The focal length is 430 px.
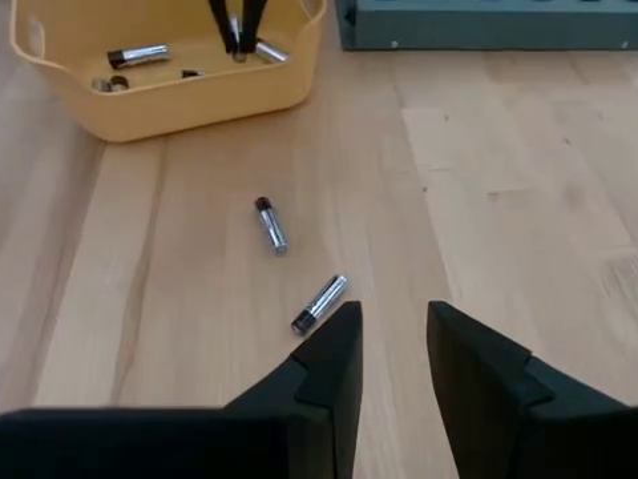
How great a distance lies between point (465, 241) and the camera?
28.7 centimetres

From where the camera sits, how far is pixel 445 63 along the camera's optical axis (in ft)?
1.324

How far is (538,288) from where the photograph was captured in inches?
10.46

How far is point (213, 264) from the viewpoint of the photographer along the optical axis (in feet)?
0.919

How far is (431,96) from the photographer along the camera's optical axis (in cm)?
37.5

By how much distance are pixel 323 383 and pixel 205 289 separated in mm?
217

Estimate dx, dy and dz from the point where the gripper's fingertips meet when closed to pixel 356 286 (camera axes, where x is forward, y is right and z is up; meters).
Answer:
(0.162, 0.004, -0.010)

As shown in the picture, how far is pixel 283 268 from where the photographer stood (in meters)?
0.278

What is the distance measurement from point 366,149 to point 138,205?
0.557 ft

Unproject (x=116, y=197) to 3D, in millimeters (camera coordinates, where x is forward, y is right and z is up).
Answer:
(312, -140, 29)

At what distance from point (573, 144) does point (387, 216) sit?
17.8 centimetres

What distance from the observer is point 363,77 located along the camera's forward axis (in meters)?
0.390

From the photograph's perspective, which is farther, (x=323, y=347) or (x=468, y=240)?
(x=468, y=240)

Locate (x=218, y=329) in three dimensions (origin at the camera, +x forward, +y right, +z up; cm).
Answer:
(25.5, -5.7, -5.2)

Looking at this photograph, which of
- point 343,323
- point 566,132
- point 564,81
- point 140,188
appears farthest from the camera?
point 564,81

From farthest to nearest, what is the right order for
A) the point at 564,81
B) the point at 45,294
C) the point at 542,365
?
the point at 564,81, the point at 45,294, the point at 542,365

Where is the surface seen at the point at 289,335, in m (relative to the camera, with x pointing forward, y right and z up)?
(0.252, -0.017, -0.056)

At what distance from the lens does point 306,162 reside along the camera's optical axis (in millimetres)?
330

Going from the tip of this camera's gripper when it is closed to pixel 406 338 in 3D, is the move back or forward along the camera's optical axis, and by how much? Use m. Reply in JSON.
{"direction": "forward", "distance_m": 0.141}

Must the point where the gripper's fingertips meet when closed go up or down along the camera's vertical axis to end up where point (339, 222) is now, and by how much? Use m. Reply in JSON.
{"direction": "up", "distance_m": 0.031}

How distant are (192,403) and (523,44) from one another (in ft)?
1.392

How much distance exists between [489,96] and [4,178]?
0.386 metres

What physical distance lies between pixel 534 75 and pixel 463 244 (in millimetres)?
221

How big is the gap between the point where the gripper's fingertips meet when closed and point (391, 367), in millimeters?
143

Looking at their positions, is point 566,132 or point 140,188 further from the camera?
point 566,132

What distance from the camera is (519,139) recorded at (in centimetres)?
34.4

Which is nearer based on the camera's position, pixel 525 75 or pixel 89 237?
pixel 89 237
